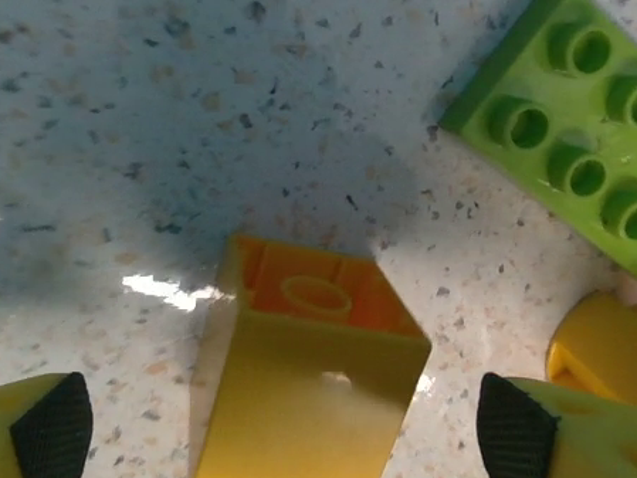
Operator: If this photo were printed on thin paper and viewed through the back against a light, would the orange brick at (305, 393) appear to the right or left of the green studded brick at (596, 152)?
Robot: right
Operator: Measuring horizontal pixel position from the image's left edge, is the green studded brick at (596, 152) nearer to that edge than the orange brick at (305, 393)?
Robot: no
